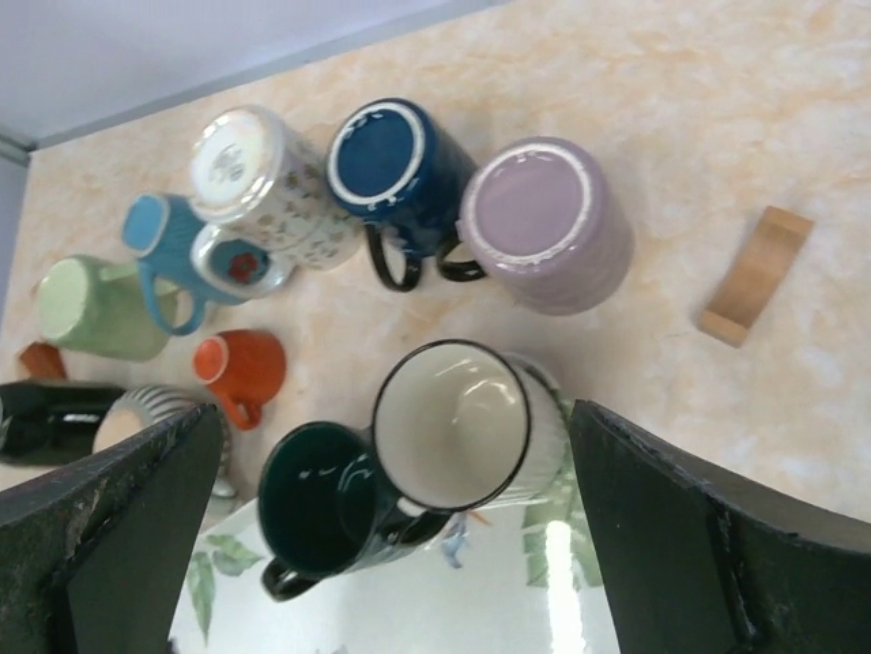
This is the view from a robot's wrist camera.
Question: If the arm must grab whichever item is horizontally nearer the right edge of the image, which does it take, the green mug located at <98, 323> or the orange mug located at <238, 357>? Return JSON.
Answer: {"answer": "the orange mug"}

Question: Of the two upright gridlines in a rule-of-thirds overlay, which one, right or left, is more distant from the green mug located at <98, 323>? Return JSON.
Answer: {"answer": "right"}

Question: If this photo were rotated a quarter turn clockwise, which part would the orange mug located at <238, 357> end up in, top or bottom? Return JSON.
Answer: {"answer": "top"}

